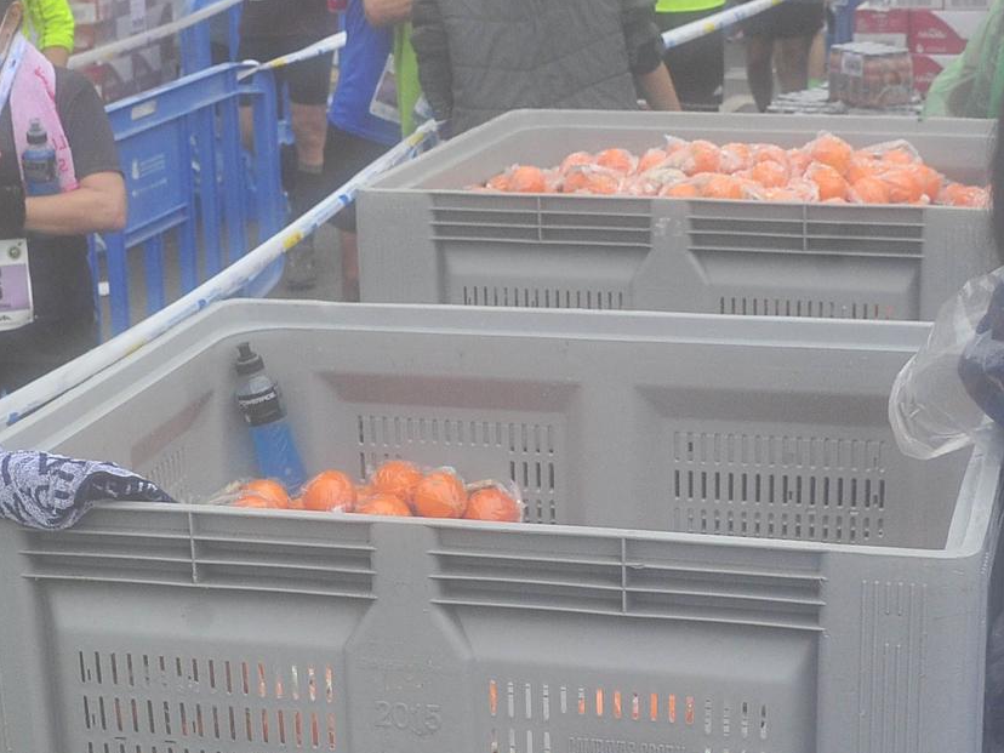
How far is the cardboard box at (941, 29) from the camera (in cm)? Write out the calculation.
Edges: (906, 12), (983, 16)
Real span: about 29.1 cm
Apparent span = sqrt((983 - 906)^2 + (16 - 12)^2) = 77 px
Focal length: about 2200 px
Distance = focal length * real span / apparent span = 2200 * 29.1 / 77 = 831.4 cm
